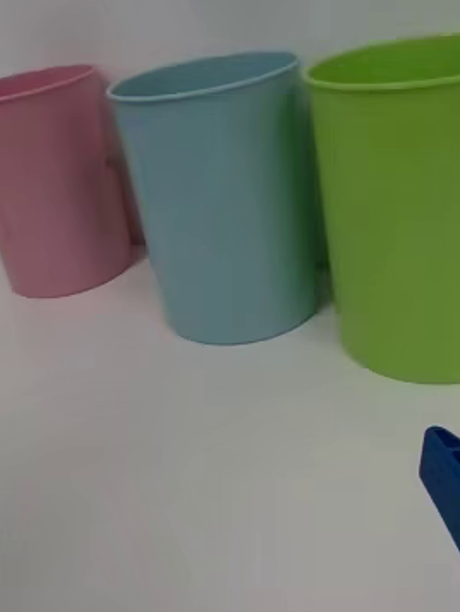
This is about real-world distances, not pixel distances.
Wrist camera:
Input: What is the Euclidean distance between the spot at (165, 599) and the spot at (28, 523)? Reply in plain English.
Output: As the crow flies, the spot at (165, 599) to the spot at (28, 523) is 11.4 centimeters.
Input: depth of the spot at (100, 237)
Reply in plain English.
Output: The camera's distance to the spot at (100, 237) comes out to 70.7 centimeters.
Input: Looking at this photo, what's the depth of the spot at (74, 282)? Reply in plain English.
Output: From the lens, the spot at (74, 282) is about 71.0 centimeters away.
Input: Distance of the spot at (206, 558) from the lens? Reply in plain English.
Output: From the lens, the spot at (206, 558) is about 40.3 centimeters away.
